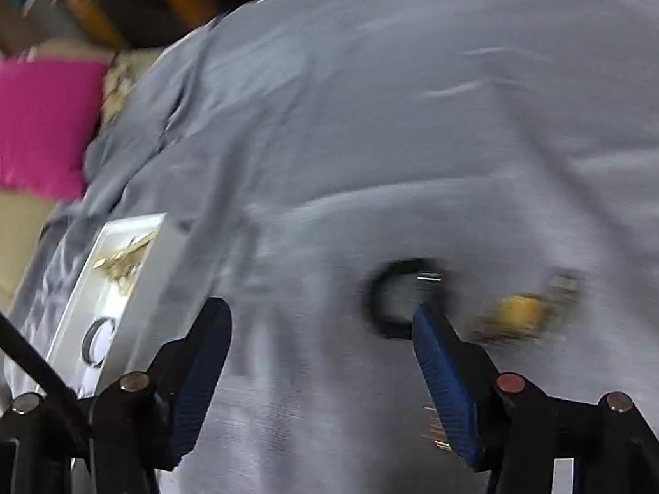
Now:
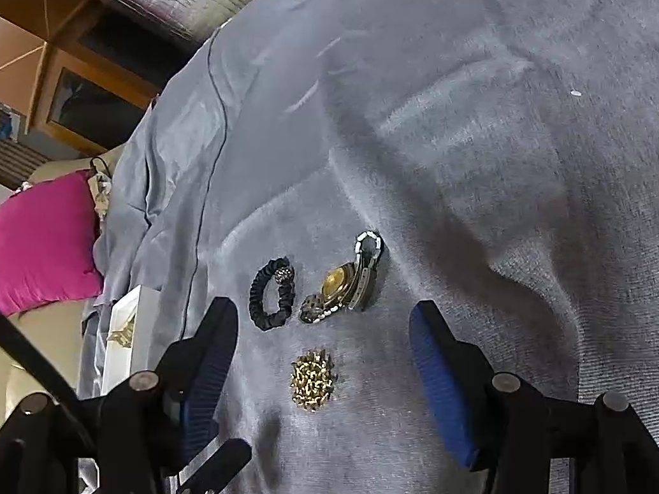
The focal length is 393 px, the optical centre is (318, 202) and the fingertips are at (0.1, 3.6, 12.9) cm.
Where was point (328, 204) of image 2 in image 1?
[495, 218]
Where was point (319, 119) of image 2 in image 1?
[485, 122]
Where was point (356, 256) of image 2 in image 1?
[546, 289]
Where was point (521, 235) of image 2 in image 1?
out of view
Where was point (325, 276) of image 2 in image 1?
[495, 298]
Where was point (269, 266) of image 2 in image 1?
[406, 262]
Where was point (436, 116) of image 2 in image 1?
[637, 180]
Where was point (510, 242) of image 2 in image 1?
out of view
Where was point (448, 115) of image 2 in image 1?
[650, 185]
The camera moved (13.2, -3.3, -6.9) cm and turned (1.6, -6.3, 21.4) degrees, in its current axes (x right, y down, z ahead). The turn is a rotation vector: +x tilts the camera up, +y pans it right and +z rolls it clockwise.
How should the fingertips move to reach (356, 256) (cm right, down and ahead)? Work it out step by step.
In image 1: (546, 289)
Lens distortion: too large to triangulate
Depth ≈ 24.1 cm
Right of the camera = (x − centre x) × depth / focal length = (356 − 318) × 24.1 / 393 = 2.3 cm
Down from the camera = (y − centre y) × depth / focal length = (256 − 202) × 24.1 / 393 = 3.3 cm
Offset = (right, down, depth) − fingertips = (2.3, 3.3, 24.1) − (0.1, 3.6, 12.9) = (2.2, -0.3, 11.2) cm
If I closed now, would that point be between the fingertips? no
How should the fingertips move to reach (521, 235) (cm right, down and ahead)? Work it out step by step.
In image 1: out of view, so can't triangulate
Depth ≈ 15.7 cm
Right of the camera ≈ 9.0 cm
Down from the camera ≈ 1.4 cm
Offset = (right, down, depth) − fingertips = (9.0, 1.4, 15.7) − (0.1, 3.6, 12.9) = (8.9, -2.2, 2.8) cm
If I closed now, would that point be between the fingertips? no
